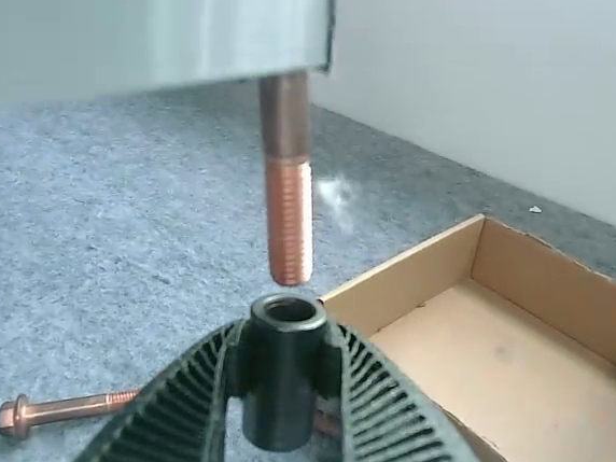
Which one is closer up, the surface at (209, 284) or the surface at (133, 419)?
The surface at (133, 419) is nearer.

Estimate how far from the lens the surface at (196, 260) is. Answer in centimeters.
Maybe 34.9 cm.

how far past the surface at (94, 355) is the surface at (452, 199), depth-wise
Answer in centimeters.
Depth difference is 17.8 cm.

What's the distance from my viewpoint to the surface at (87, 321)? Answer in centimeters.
The depth is 29.2 cm.

